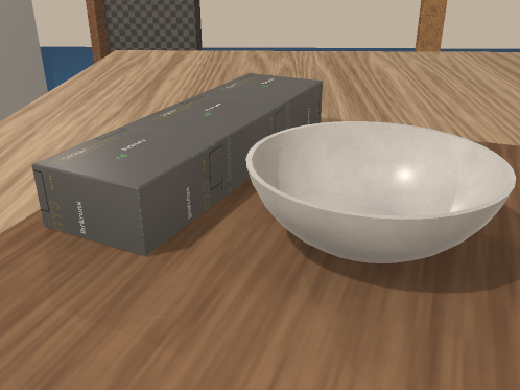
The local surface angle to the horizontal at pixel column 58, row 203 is 90 degrees.
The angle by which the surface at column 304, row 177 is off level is 49 degrees.
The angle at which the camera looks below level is 25 degrees.
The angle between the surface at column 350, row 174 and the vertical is 45 degrees.
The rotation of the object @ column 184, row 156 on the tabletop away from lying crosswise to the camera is 63 degrees.
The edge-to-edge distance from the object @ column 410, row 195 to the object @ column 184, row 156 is 28 millimetres.
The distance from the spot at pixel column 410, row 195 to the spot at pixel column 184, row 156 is 137 millimetres.
